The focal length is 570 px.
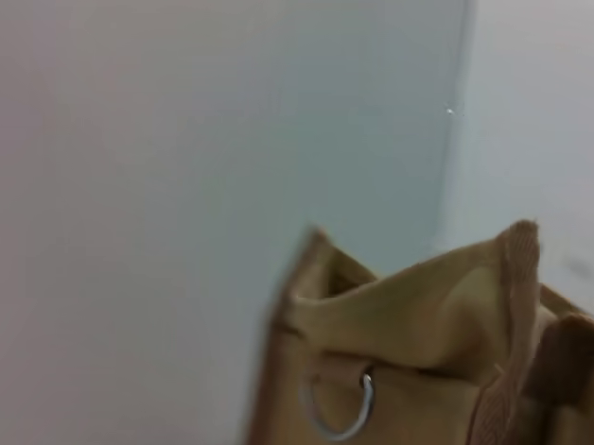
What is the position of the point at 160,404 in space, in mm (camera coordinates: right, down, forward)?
(-121, 162, 511)

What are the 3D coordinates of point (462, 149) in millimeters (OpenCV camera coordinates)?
(207, -91, 724)

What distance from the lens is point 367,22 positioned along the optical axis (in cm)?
63.5

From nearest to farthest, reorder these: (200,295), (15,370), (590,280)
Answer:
1. (15,370)
2. (200,295)
3. (590,280)

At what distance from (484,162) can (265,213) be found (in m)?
0.299

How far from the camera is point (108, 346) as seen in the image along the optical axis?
47.4cm

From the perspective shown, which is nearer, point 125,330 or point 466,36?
point 125,330

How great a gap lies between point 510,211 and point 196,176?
1.264 ft

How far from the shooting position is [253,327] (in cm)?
57.5

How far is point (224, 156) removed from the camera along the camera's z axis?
1.775ft

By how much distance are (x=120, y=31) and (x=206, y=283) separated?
23.0 cm

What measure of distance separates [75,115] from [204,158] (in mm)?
121

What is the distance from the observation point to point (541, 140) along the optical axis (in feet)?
2.236

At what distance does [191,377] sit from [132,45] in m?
0.296

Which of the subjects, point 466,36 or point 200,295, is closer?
point 200,295

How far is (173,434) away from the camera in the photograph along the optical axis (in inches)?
20.53

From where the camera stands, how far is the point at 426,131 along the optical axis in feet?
2.365

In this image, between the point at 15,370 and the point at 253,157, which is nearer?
the point at 15,370

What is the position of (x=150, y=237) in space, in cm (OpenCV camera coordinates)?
(-12.6, 1.3, 49.6)

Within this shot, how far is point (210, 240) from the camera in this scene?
0.536 metres

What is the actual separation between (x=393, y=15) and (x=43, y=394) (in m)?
0.521

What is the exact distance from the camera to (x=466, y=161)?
2.364 ft

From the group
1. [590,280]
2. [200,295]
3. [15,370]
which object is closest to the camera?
[15,370]
